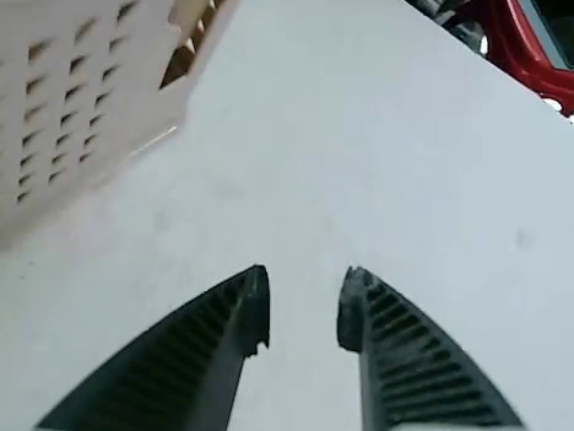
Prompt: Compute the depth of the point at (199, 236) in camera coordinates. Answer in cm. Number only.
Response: 32.7

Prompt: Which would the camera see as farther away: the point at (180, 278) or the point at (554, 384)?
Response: point at (554, 384)

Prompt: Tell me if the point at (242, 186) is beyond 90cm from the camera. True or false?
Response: false

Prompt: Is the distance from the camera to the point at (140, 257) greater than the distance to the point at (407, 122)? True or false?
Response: false

